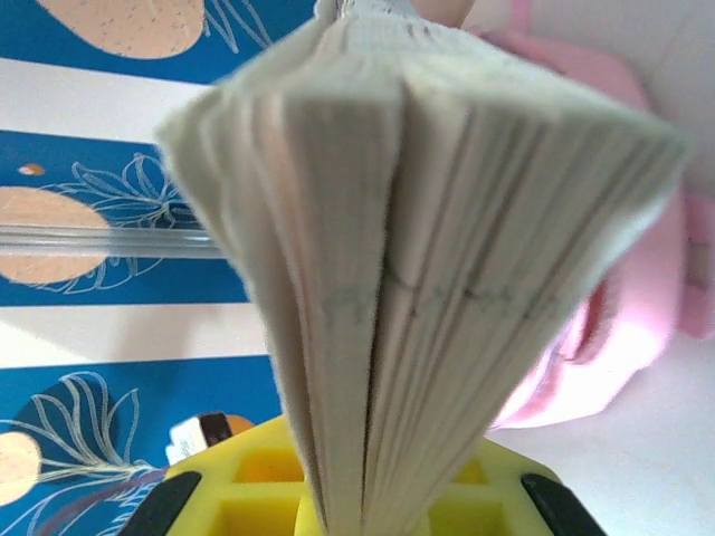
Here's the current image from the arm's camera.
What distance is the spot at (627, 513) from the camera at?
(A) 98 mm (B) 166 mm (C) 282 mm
(C)
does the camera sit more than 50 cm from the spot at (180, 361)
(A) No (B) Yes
(B)
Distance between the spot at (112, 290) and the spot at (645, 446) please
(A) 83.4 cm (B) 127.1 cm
(A)
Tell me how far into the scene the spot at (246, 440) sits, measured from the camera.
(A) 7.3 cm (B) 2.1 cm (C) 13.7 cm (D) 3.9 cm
(A)
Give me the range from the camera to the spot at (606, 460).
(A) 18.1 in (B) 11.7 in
(B)
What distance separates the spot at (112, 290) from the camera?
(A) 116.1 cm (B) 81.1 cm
(B)
